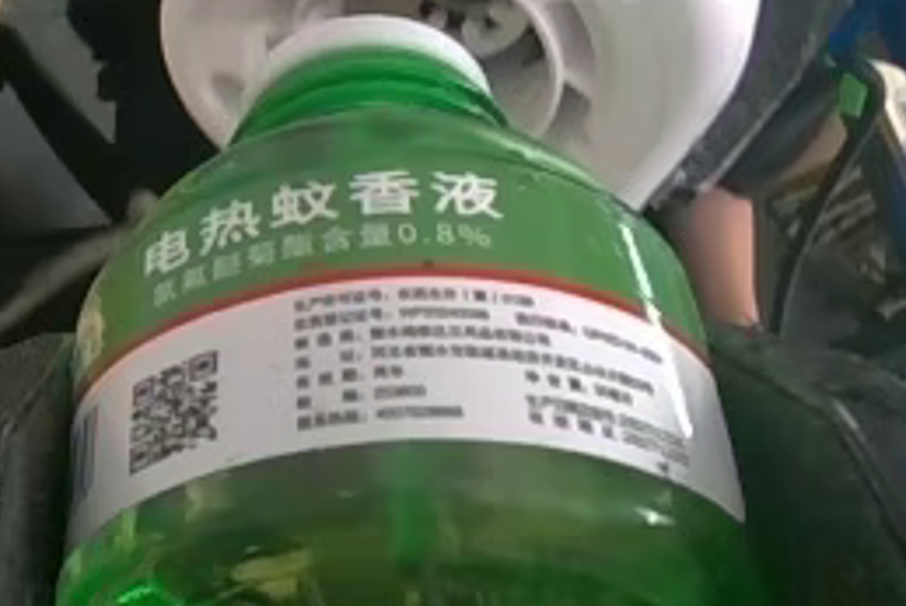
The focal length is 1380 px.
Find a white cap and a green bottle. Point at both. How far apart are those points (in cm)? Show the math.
White cap: at (334, 36), depth ≈ 9.3 cm
Green bottle: at (404, 537), depth ≈ 7.0 cm
Offset in the image plane ≈ 2.9 cm
Depth offset = 9.3 - 7.0 = 2.3 cm
Distance = √(offset in the image plane² + depth offset²) = √(2.9² + 2.3²) = 3.7 cm
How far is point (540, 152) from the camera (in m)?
0.088
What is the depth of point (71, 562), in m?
0.076
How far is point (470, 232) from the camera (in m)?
0.077
